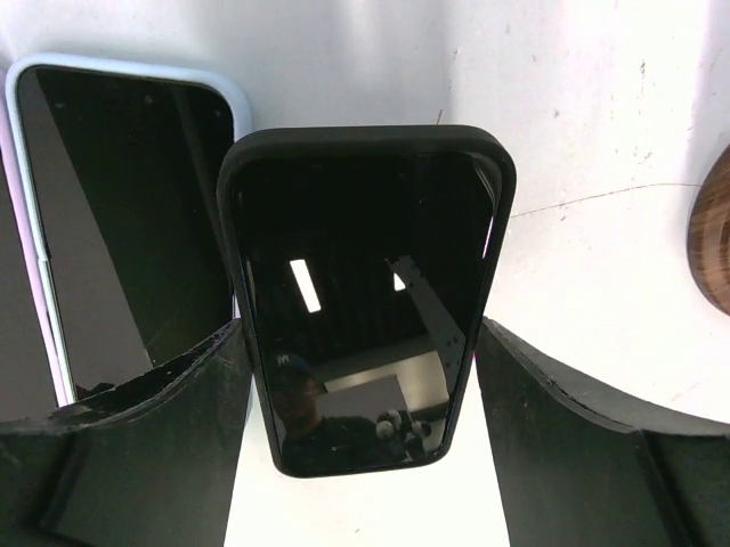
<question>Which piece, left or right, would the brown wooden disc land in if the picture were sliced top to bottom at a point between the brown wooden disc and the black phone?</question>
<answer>right</answer>
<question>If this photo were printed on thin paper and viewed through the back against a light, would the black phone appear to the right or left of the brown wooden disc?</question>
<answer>right</answer>
